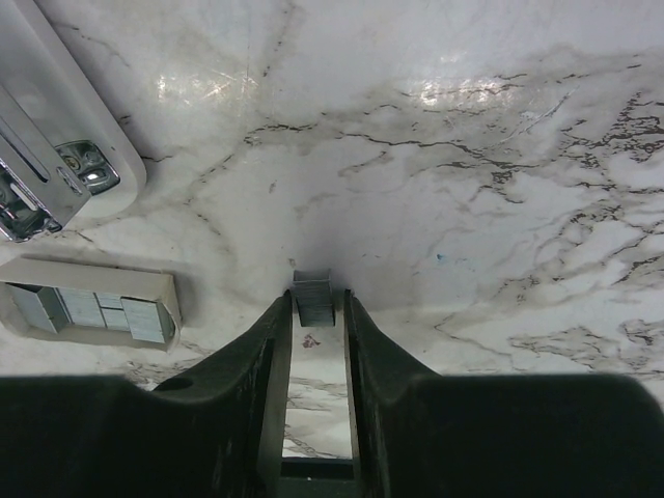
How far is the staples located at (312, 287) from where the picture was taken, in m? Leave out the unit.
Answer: 0.140
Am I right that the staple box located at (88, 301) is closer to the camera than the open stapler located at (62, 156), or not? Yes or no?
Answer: No
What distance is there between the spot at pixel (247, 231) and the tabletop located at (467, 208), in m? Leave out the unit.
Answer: 0.069
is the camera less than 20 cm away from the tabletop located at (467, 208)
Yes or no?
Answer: Yes
